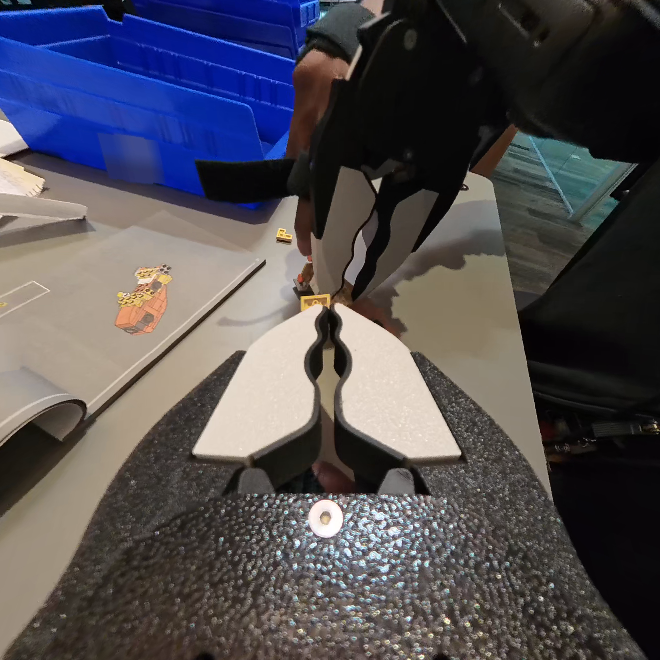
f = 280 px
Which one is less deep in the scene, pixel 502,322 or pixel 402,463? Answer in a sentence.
Pixel 402,463 is closer.
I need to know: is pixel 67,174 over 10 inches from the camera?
yes
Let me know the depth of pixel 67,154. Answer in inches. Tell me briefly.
Approximately 12.2 inches.
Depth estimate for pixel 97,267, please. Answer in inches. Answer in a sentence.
It's 9.0 inches away.
